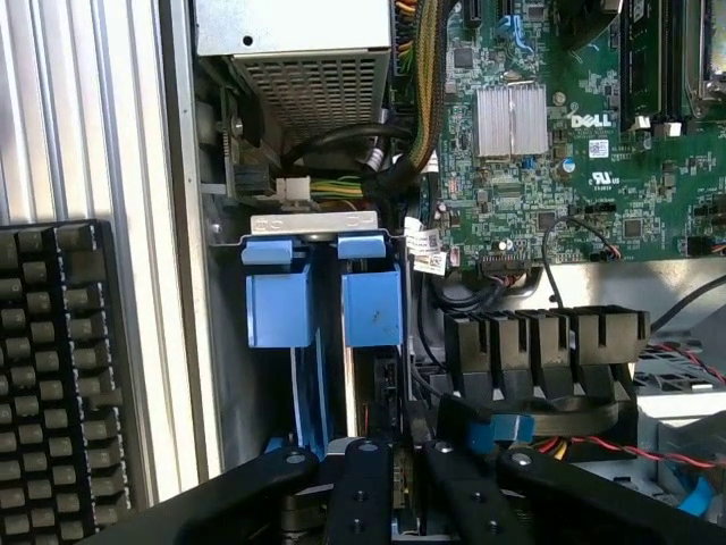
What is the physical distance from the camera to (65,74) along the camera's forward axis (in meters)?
0.306

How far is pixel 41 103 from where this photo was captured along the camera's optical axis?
12.09 inches

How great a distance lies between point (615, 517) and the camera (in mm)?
80

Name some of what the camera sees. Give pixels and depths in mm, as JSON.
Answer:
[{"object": "keyboard", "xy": [57, 387], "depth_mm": 287}, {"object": "disk", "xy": [371, 392], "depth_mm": 172}]

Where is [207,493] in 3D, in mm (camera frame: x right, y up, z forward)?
(-31, -43, 88)

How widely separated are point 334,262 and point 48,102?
266mm

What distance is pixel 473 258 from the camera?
29.9 centimetres

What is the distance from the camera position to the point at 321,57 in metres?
0.147

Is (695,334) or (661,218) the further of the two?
(661,218)

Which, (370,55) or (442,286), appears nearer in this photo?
(370,55)

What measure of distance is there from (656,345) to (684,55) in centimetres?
19.0

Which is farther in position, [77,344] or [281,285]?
[77,344]

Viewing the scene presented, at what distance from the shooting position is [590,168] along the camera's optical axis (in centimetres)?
29.4

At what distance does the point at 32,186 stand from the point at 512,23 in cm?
34.1

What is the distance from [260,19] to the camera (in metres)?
0.143

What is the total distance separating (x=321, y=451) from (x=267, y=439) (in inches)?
1.10

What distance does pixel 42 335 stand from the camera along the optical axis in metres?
0.284

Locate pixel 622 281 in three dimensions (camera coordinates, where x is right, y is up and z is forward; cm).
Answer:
(18.1, -0.2, 30.9)
